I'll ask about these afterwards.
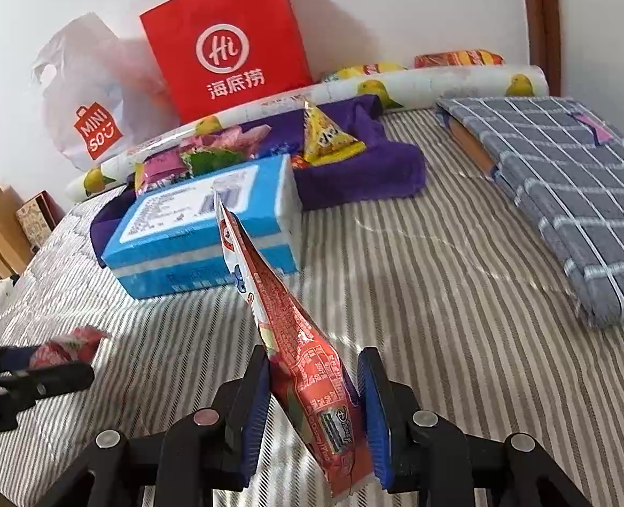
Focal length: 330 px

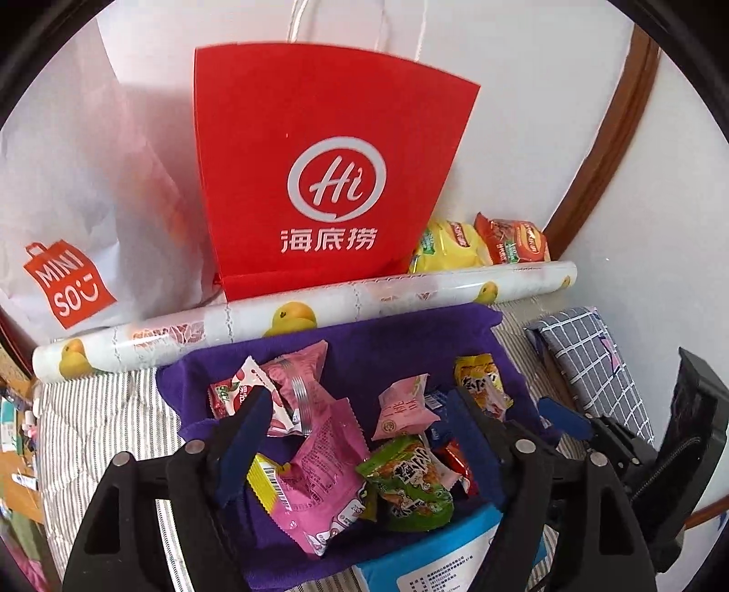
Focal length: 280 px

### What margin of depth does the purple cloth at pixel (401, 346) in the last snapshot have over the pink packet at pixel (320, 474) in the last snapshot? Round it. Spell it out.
Six inches

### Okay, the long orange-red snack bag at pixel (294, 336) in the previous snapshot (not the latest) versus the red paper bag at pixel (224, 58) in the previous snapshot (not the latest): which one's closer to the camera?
The long orange-red snack bag

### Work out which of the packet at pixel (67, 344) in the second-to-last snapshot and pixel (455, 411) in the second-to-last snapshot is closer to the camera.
Pixel (455, 411) in the second-to-last snapshot

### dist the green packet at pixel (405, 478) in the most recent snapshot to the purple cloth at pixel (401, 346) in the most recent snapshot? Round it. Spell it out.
Six inches

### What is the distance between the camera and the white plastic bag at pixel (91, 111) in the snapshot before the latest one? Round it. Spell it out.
Eighteen inches

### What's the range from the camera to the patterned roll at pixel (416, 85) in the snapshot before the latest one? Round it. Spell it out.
Sixteen inches

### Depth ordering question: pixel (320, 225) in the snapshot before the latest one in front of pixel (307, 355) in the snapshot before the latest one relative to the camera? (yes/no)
No

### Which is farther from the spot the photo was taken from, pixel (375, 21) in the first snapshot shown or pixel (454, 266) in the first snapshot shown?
Pixel (375, 21) in the first snapshot shown

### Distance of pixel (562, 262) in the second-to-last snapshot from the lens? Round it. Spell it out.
Seven inches

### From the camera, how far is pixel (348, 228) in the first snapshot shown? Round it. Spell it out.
Ten inches

